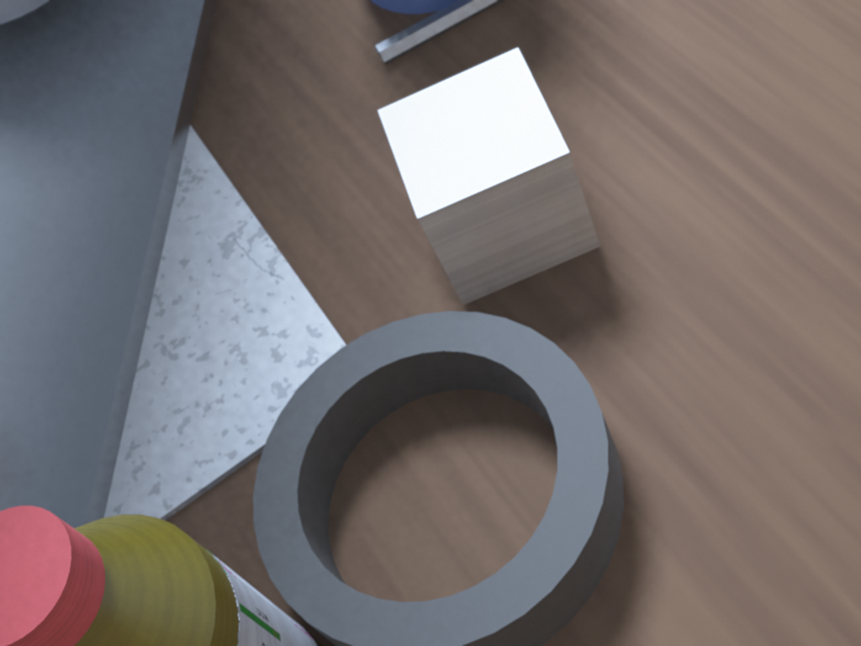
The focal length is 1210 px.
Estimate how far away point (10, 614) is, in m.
0.235
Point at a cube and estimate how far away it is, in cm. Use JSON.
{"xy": [489, 177], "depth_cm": 35.2}
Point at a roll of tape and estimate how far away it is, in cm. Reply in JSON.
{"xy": [398, 381], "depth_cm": 36.6}
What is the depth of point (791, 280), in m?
0.359
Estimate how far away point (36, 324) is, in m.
0.428
